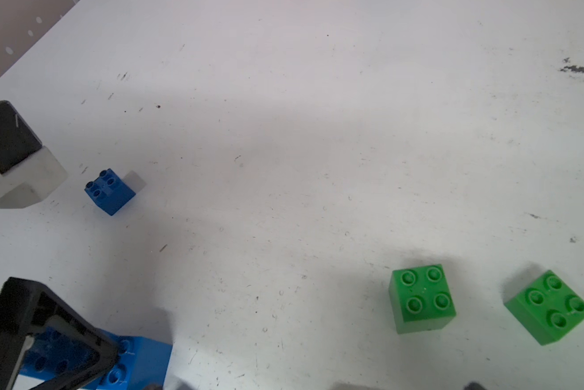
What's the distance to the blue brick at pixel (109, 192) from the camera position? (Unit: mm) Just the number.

295

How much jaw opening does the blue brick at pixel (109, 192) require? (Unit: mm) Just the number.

37

